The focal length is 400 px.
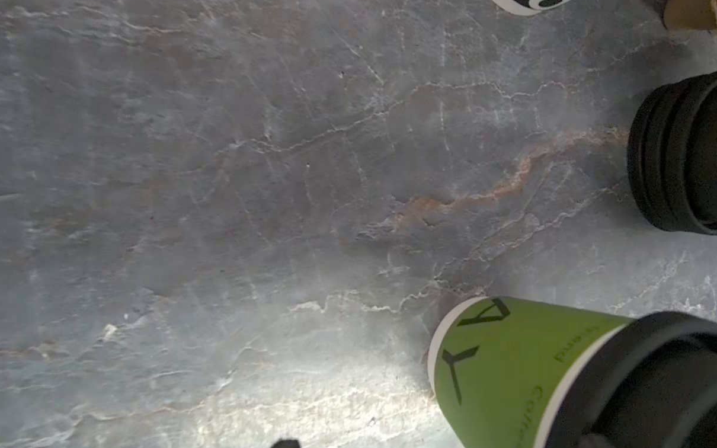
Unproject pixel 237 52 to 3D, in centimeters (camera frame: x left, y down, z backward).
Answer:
(4.5, -6.3, -17.2)

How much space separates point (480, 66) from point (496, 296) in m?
0.112

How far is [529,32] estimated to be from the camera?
0.664ft

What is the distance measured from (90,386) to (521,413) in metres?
0.154

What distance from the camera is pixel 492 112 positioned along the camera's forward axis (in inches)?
7.82

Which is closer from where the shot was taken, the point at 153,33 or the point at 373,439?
the point at 153,33

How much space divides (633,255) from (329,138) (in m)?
0.198

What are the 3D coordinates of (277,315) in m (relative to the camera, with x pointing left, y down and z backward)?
(0.033, 0.037, -0.179)

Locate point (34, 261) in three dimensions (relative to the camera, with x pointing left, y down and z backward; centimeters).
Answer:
(10.9, 1.3, -16.1)

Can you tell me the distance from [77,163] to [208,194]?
0.136 feet

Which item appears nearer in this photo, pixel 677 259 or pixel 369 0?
pixel 369 0

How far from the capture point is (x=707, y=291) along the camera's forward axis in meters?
0.243

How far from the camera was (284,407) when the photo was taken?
0.181 m

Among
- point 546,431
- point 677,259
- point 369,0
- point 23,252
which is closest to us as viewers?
point 546,431

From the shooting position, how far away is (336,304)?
18.5cm

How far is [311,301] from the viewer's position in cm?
18.2

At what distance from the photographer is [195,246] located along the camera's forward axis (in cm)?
17.2

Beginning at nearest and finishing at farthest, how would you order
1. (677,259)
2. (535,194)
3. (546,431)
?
(546,431)
(535,194)
(677,259)

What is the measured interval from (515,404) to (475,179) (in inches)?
4.44

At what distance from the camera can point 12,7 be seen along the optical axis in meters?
0.157

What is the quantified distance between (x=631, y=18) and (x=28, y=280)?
1.023 ft

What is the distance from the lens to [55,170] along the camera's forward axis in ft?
0.529

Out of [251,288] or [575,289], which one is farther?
[575,289]
